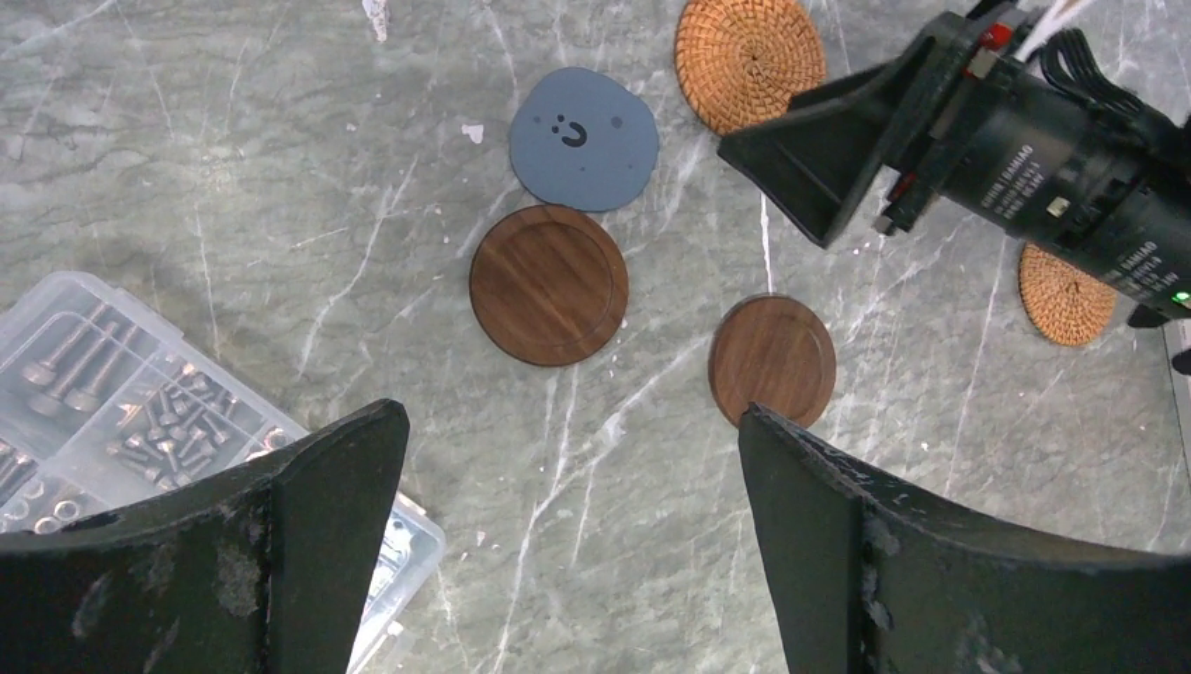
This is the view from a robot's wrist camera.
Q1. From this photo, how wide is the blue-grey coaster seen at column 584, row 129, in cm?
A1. 8.4

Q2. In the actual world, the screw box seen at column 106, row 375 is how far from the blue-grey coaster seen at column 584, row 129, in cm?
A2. 26.8

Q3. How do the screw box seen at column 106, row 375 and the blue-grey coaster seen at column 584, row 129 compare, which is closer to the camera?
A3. screw box

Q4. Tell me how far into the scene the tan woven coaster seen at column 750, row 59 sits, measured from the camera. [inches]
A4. 15.0

